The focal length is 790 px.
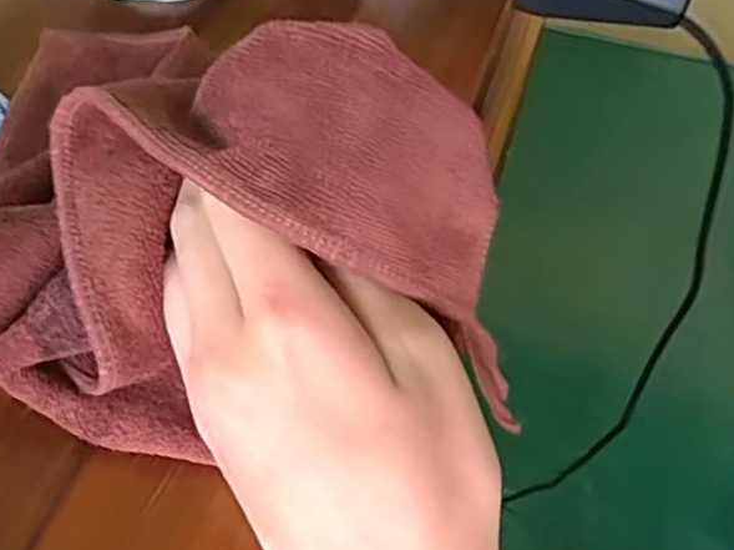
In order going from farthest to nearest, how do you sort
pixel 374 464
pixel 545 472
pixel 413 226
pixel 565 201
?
pixel 565 201 → pixel 545 472 → pixel 413 226 → pixel 374 464

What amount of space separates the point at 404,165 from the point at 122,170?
79 millimetres

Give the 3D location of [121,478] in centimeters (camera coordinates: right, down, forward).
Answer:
(-7.0, 5.8, 22.3)

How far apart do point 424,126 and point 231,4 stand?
0.704 ft

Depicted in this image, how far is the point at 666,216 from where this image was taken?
51.16 inches

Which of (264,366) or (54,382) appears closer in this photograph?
(264,366)

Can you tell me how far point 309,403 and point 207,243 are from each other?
5.1cm

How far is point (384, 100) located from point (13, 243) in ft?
0.369

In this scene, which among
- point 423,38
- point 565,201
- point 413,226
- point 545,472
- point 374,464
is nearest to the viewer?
point 374,464

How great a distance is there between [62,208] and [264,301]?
7.2 centimetres

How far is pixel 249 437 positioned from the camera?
7.41 inches

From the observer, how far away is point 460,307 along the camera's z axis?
213 millimetres

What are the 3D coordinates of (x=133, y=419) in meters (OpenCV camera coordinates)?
(-0.065, 0.040, 0.218)

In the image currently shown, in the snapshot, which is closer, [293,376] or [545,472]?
[293,376]

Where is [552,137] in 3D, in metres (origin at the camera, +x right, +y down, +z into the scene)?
(0.281, -0.209, 1.226)

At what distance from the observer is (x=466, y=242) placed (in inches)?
8.57

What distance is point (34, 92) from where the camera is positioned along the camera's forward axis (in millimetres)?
309

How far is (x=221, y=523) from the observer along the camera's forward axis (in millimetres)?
216

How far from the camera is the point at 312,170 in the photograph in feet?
0.612

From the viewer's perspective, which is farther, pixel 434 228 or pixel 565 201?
pixel 565 201

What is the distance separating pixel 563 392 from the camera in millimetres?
1222

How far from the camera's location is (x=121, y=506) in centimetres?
21.7
